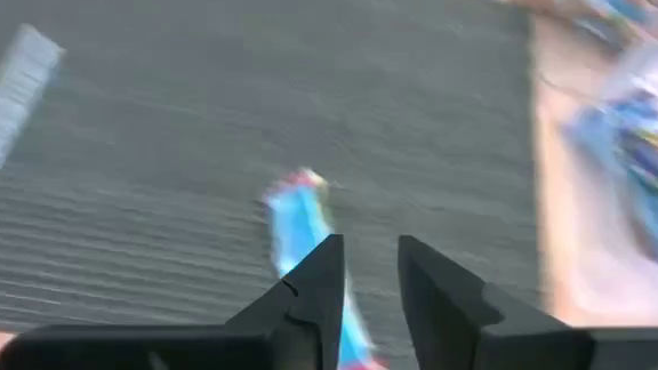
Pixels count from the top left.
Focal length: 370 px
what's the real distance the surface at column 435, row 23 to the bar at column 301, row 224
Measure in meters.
roughly 0.243m
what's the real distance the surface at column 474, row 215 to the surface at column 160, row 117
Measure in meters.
roughly 0.253m
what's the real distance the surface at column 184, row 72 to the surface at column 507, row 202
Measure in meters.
roughly 0.281m
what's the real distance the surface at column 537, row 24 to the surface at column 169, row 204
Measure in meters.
roughly 0.392m
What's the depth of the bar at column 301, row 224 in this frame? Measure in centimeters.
roughly 26.2cm
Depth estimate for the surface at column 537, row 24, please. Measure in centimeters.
roughly 37.9cm
